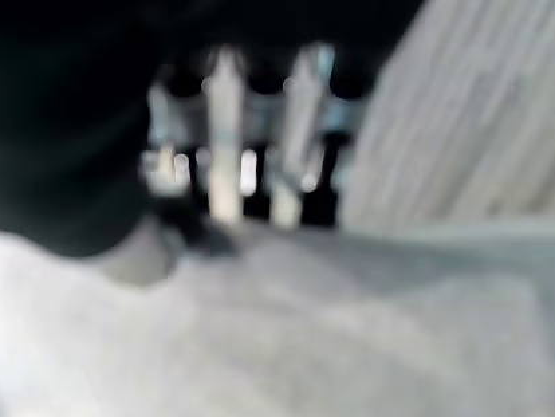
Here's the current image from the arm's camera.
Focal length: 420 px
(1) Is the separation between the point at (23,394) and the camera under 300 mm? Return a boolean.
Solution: True
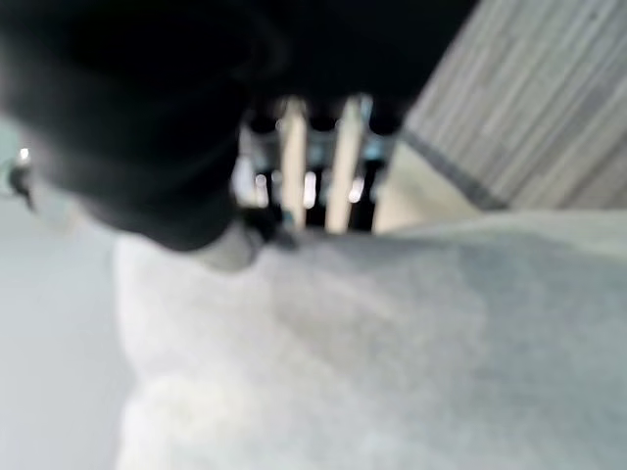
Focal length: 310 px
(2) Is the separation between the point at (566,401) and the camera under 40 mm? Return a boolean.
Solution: False
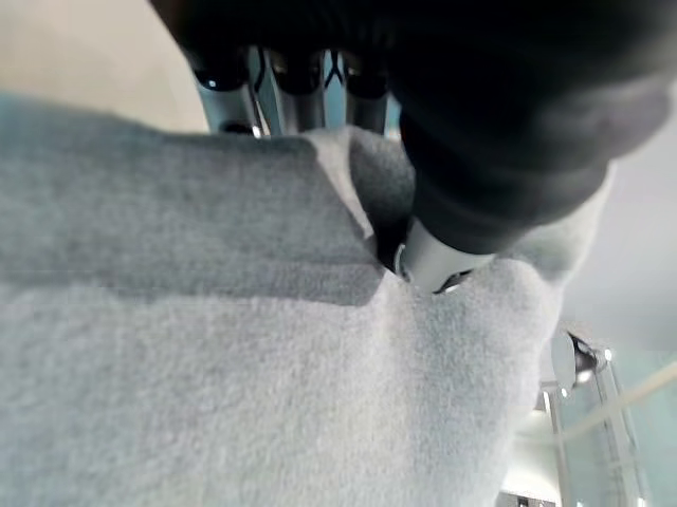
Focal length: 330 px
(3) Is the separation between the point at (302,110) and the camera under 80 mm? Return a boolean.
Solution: False
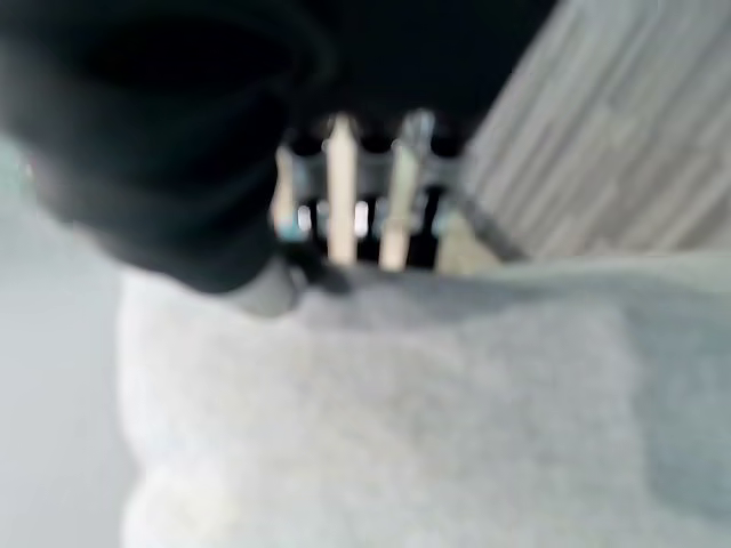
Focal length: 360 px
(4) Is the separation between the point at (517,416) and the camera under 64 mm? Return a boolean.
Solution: False
